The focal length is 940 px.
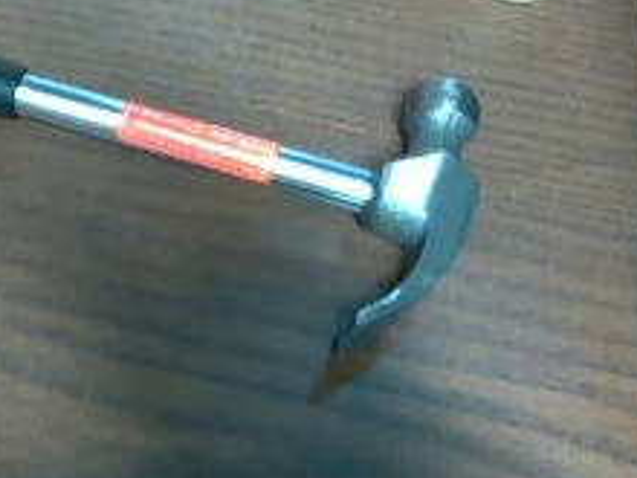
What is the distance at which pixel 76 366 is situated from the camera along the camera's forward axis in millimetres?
184

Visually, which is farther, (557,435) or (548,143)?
(548,143)

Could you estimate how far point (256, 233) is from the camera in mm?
207

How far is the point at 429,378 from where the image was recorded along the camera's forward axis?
0.201 m

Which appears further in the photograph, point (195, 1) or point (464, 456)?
point (195, 1)

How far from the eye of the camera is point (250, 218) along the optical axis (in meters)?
0.209

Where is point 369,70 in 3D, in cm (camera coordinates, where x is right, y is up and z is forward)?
(1.1, 4.1, 23.6)

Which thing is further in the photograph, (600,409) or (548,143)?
(548,143)

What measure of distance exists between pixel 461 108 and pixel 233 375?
0.258 ft

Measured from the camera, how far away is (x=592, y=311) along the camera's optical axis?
0.217 m

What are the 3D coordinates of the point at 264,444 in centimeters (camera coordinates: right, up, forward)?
(-1.1, -4.0, 18.6)

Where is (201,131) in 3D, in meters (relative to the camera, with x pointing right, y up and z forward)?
(-0.026, 0.023, 0.204)

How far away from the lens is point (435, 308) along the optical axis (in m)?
0.209

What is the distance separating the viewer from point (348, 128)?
0.741 feet

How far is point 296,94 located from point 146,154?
4.1 cm

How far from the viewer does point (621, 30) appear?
259 millimetres

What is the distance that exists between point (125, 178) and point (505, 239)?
85 mm

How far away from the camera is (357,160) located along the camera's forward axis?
0.222 metres

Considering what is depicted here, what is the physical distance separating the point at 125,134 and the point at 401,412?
82 mm

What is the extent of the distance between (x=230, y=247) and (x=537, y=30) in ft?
0.340

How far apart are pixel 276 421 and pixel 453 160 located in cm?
6.7
